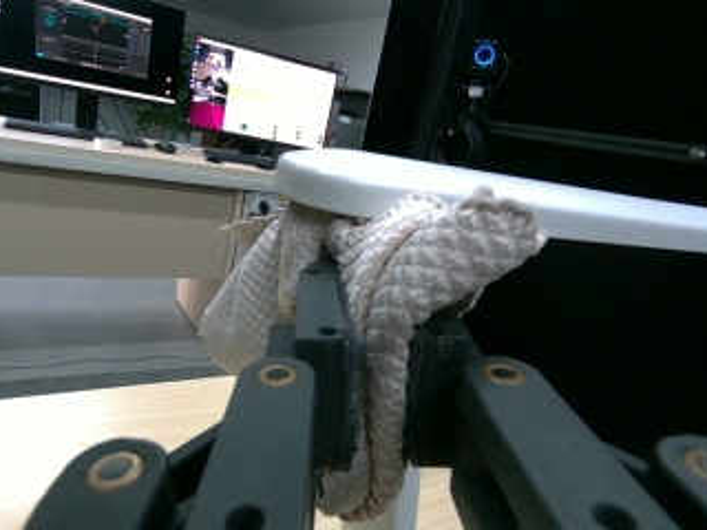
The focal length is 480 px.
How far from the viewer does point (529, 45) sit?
4.478 feet

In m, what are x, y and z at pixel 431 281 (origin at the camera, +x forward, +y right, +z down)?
(0.082, 0.013, 0.003)

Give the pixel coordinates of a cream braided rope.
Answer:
(385,288)

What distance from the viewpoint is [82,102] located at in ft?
5.74

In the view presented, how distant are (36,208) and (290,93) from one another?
1.08 metres

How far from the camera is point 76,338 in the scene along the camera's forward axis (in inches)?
69.21

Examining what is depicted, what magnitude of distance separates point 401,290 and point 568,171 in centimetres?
134.0

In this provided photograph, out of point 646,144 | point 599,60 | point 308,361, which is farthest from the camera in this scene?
point 599,60

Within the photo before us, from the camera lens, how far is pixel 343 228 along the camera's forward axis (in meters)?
0.10

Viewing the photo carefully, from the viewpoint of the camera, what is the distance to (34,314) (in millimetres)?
1843

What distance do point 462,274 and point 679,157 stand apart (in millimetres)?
1217

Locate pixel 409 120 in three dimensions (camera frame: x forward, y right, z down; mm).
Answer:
(1578, 181, -472)

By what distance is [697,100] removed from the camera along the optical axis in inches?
41.99

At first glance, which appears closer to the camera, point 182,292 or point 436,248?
point 436,248

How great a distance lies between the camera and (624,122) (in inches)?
46.38

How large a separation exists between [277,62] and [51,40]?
81.4 cm

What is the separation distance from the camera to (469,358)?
0.263 feet

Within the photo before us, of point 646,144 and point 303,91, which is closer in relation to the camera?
point 646,144
